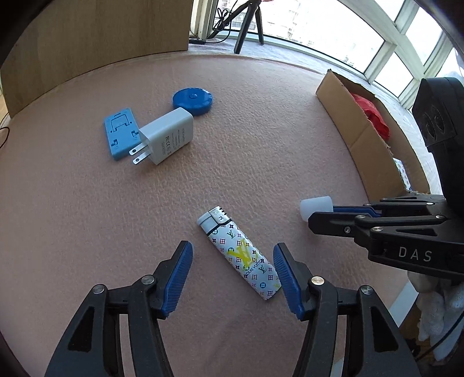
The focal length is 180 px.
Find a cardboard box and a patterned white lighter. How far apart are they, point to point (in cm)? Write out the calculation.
Cardboard box: at (380, 176), depth ~ 16.9 cm
Patterned white lighter: at (223, 232), depth ~ 13.0 cm
Difference in the image plane ~ 20.4 cm
Depth difference = 16.9 - 13.0 = 3.9 cm
Distance = sqrt(difference in the image plane**2 + depth difference**2) = sqrt(20.4**2 + 3.9**2) = 20.8 cm
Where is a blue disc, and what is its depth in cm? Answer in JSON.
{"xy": [194, 100], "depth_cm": 18.7}
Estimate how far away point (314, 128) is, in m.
0.232
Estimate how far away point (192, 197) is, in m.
0.150
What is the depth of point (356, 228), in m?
0.099
